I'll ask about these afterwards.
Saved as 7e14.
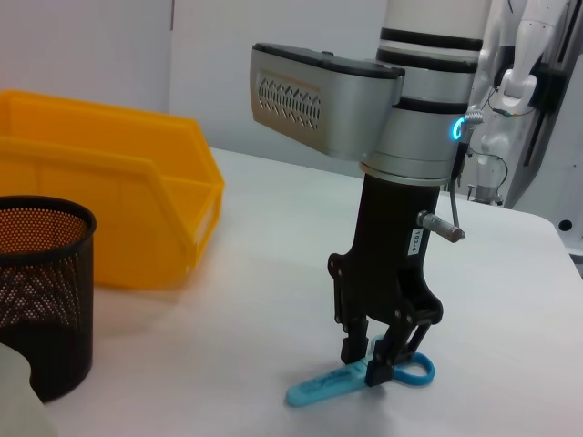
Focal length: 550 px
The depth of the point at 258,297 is 19.0 inches.
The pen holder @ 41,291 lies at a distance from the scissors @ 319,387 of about 7.4 inches.
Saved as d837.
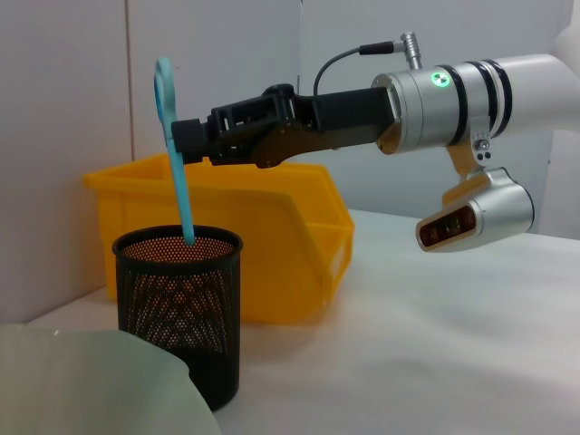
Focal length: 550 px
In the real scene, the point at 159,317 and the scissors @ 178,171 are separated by 3.6 inches, point to point.
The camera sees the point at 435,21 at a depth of 32.1 inches.
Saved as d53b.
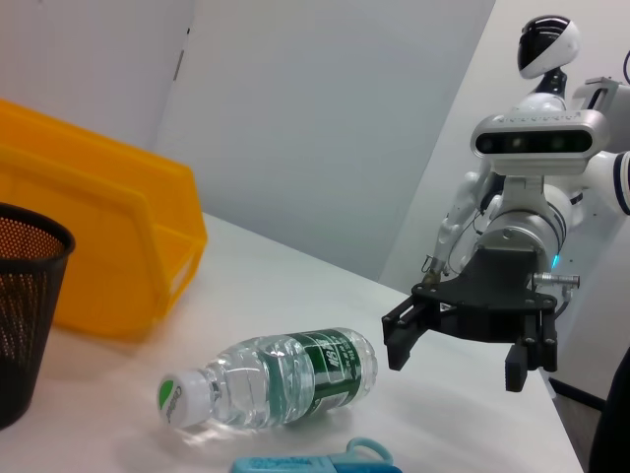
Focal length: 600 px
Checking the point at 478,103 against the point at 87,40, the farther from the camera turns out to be the point at 478,103.
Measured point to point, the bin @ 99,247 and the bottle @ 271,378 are 5.9 inches apart.
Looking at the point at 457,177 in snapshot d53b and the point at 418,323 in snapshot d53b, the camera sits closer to the point at 418,323 in snapshot d53b.
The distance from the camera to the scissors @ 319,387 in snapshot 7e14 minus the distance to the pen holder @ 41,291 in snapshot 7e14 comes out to 2.6 inches.
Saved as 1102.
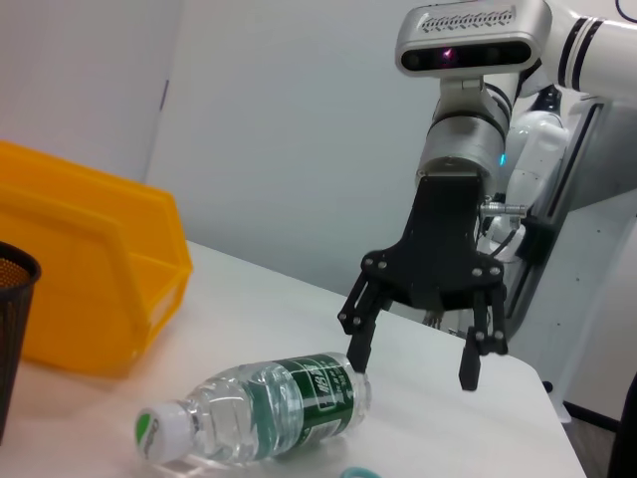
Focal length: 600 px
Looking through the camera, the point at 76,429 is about 14.8 inches away.
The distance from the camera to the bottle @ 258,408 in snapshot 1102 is 14.7 inches.
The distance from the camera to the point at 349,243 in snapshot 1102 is 35.7 inches.
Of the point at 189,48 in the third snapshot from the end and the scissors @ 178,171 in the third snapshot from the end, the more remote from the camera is the point at 189,48 in the third snapshot from the end.
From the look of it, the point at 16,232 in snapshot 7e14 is 14.3 inches from the camera.
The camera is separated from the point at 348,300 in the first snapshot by 14.6 inches.
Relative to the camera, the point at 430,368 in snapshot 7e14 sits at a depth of 16.4 inches.
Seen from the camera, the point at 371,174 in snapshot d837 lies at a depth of 35.6 inches.
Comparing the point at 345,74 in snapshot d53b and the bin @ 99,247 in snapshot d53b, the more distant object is the point at 345,74 in snapshot d53b.
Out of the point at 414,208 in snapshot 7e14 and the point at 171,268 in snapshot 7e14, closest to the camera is the point at 414,208 in snapshot 7e14.
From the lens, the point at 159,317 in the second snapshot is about 13.1 inches away.
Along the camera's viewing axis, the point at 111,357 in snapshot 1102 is 16.8 inches out.
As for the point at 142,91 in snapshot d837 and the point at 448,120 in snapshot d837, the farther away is the point at 142,91 in snapshot d837.
